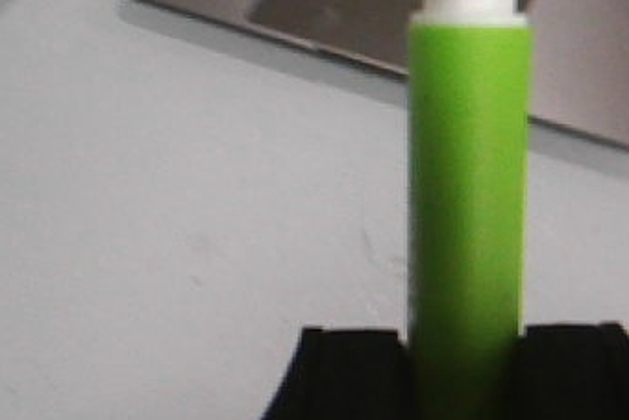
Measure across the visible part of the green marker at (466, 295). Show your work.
True size: about 1.3 cm
Edges: (411, 295), (520, 295)
Size in pixels = 520 - 411 = 109 px
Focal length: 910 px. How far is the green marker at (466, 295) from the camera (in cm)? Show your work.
Distance = focal length * true size / size in pixels = 910 * 1.3 / 109 = 10.9 cm
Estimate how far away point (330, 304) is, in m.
0.398
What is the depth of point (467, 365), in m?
0.109
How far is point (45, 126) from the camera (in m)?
0.458
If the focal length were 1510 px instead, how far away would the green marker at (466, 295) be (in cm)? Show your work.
Distance = focal length * true size / size in pixels = 1510 * 1.3 / 109 = 18.0 cm
